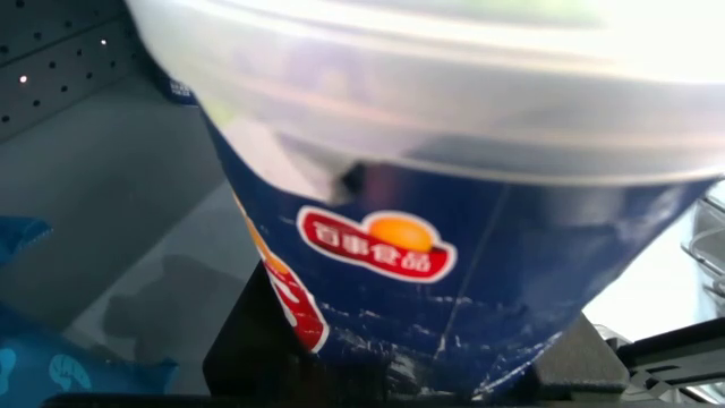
**Give the depth of the spot at x=35, y=187 relative to the camera.
Options: 6 inches | 11 inches | 1 inch | 3 inches**
11 inches

**What's the z-distance of the spot at x=134, y=192 from the camera?
Options: 6 inches | 12 inches**
12 inches

**How far away from the viewer does the spot at x=117, y=339 sit?
Options: 10 inches | 2 inches | 4 inches**
10 inches

**What is the distance between the camera and the spot at x=685, y=364?
Options: 15 inches | 10 inches | 21 inches | 7 inches**
10 inches

**How far off is the spot at x=144, y=358 from whoever took this picture?
Options: 6 inches | 9 inches**
9 inches

**At what distance from the camera does the spot at x=159, y=256 appear?
Options: 11 inches | 5 inches | 2 inches**
11 inches

**Give me the direct distance from the spot at x=159, y=256 to the spot at x=144, y=358.
Options: 5 inches | 3 inches**
3 inches

